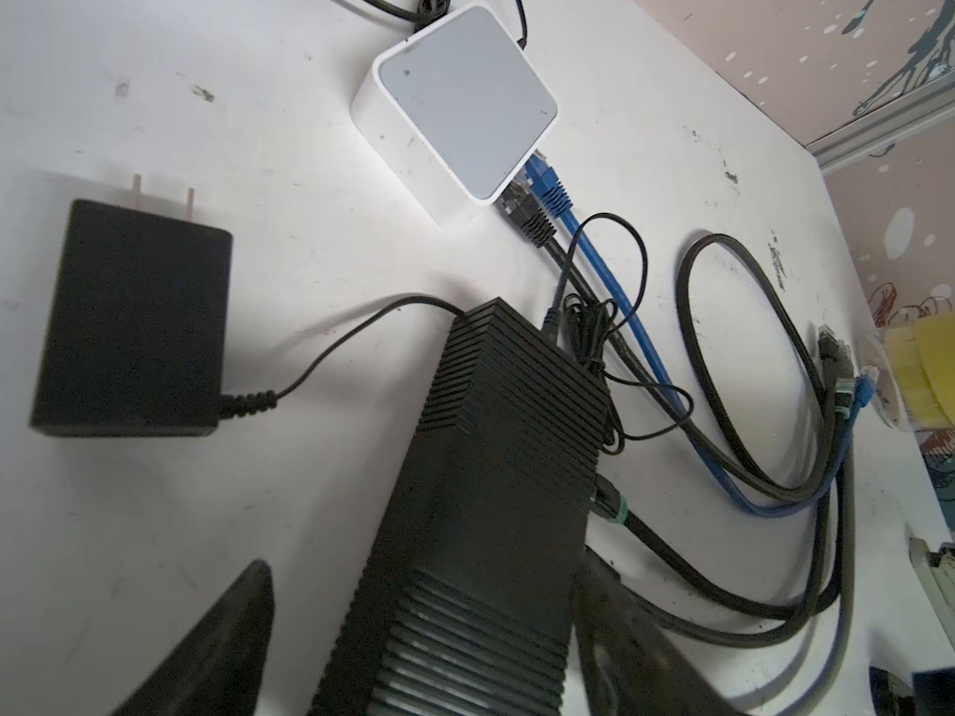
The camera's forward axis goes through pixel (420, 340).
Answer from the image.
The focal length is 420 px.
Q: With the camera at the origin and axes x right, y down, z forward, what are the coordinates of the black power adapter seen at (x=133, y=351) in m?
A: (-0.064, 0.003, 0.094)
